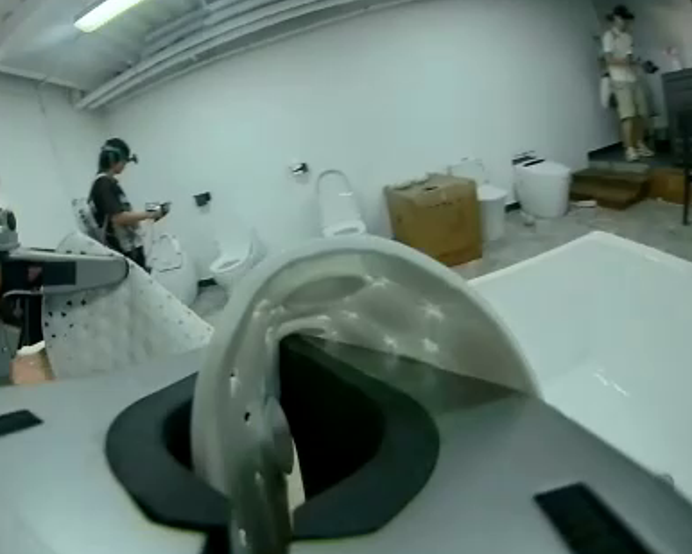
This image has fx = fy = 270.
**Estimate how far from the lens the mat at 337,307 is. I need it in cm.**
12.1 cm.

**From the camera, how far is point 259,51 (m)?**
2.040 m.

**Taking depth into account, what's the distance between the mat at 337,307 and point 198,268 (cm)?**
330.2 cm.

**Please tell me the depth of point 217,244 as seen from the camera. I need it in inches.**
101.8 in.

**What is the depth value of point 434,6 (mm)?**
2014 mm.

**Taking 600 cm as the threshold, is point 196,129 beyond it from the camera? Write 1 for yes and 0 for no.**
0

